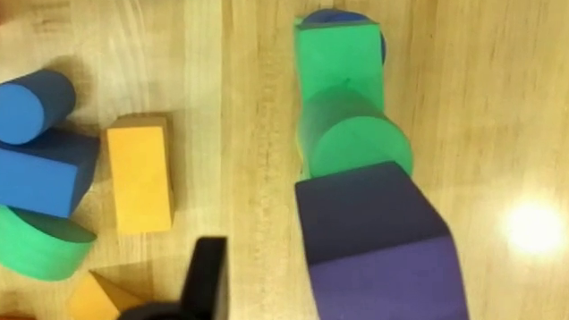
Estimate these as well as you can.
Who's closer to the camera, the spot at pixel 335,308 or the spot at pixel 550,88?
spot at pixel 335,308

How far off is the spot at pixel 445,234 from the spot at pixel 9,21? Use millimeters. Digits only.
400

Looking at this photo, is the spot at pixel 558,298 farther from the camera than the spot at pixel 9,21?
Yes

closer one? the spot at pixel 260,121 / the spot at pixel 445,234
spot at pixel 445,234

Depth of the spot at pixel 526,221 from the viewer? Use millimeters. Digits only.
528

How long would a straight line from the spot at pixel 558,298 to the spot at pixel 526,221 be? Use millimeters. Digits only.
79

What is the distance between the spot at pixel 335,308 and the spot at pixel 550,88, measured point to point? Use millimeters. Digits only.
405

